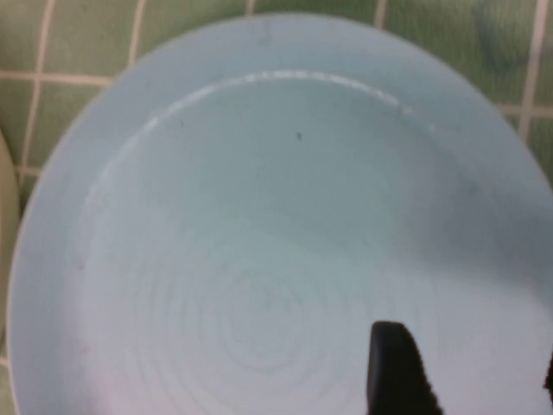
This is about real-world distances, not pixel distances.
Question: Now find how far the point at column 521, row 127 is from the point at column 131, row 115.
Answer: 147 mm

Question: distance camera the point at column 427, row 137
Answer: 175 mm

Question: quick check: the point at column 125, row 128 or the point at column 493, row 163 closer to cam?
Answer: The point at column 493, row 163

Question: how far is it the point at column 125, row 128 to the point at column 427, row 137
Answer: 121 mm

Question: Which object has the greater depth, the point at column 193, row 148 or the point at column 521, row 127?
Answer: The point at column 193, row 148

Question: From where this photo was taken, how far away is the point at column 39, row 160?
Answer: 237 mm

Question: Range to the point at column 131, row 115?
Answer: 218 mm

